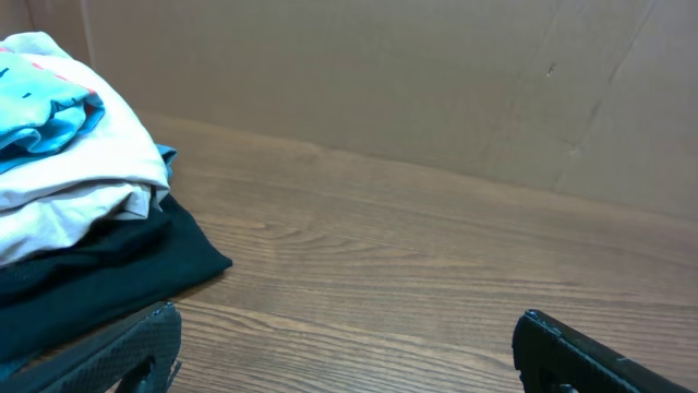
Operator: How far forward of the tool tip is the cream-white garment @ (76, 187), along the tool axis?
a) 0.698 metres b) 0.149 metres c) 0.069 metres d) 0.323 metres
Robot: b
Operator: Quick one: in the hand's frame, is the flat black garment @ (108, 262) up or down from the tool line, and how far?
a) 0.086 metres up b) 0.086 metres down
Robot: b
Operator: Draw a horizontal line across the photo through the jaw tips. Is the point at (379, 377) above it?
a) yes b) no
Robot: b
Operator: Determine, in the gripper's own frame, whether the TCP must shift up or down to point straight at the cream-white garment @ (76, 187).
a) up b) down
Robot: b
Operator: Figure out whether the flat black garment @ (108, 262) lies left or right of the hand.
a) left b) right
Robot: a
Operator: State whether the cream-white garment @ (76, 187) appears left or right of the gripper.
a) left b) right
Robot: a
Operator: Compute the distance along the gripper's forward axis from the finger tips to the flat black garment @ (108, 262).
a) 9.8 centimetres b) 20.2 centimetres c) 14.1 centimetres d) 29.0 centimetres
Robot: c
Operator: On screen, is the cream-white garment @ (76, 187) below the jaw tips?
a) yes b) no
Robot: b
